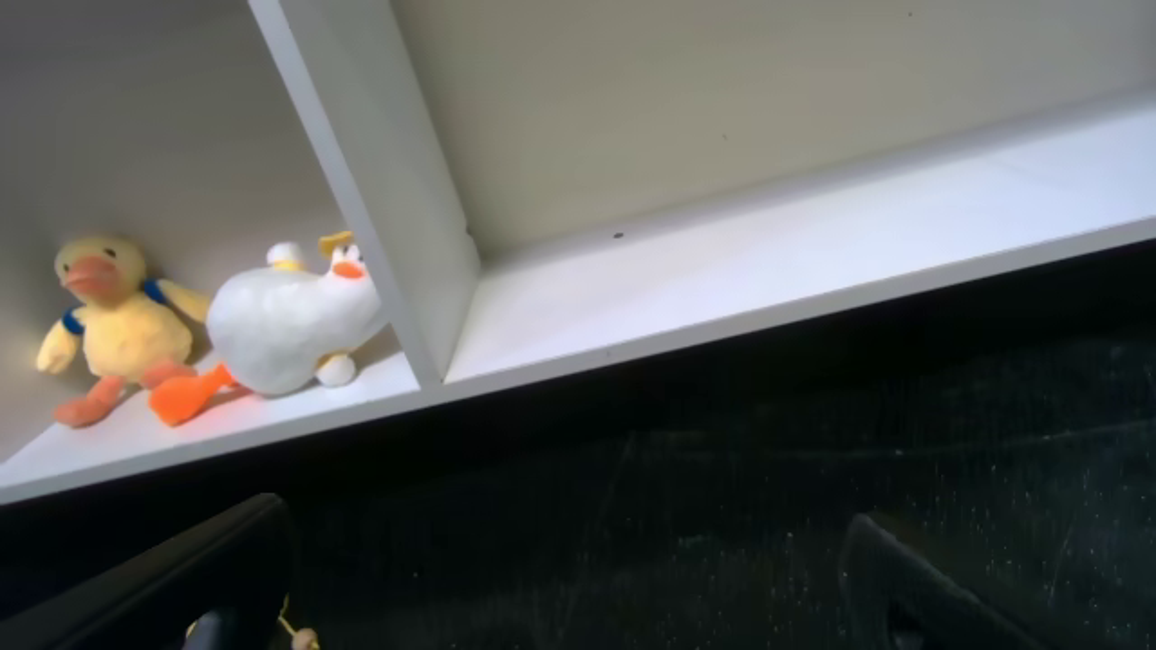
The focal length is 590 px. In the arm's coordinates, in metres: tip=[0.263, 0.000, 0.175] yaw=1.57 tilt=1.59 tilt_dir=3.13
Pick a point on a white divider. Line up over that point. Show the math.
White divider: pixel (369, 163)
Spot straight below the gripper: below the picture
Error right in the picture ≈ -0.099 m
Error up in the picture ≈ 0.228 m
Picture right, in the arm's axes = (cos(yaw), sin(yaw)) = (cos(1.57), sin(1.57)) = (0.001, 1.000)
Picture up, in the arm's axes = (-sin(yaw), cos(yaw)) = (-1.000, 0.001)
Move = error right × picture right + error up × picture up = -0.099 × (0.001, 1.000) + 0.228 × (-1.000, 0.001) = (-0.228, -0.099) m
Goal = tip + move = (0.263, 0.000) + (-0.228, -0.099) = (0.035, -0.099) m
Distance to move = √((-0.228)² + (-0.099)²) = 0.249 m
Lined up before moving (within 0.02 m)? 0.249 ≥ 0.02, so no
